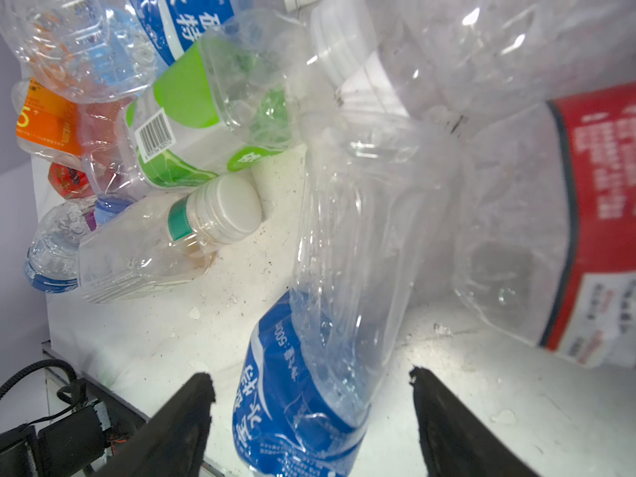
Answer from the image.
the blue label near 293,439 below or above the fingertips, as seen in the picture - below
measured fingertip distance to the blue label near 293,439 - 0.032 metres
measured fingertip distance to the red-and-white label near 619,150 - 0.104 metres
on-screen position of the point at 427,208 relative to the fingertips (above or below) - above
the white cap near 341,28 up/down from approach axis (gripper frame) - up: 0.106 metres
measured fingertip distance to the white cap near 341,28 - 0.124 metres
